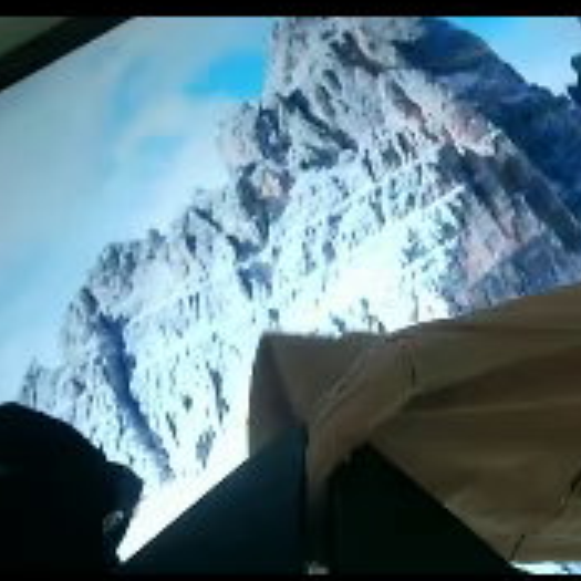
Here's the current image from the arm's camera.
1. Camera-to-spot at pixel (429, 107) range?
Options: 23.6 in | 35.7 in
23.6 in
2. Is the spot at pixel (333, 297) farther from the camera than the spot at pixel (170, 111), or is it the other way around?
Options: the spot at pixel (170, 111) | the spot at pixel (333, 297)
the spot at pixel (170, 111)
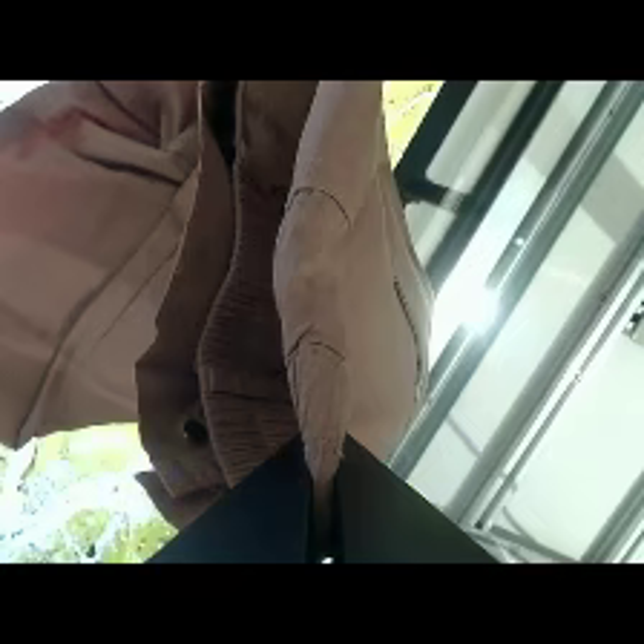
3. Camera-to-spot at pixel (104, 234) range?
Options: 14.1 in | 23.5 in
14.1 in
4. Is the spot at pixel (61, 127) farther from the camera than the spot at pixel (472, 360), or is it the other way around?
Options: the spot at pixel (472, 360) | the spot at pixel (61, 127)
the spot at pixel (472, 360)
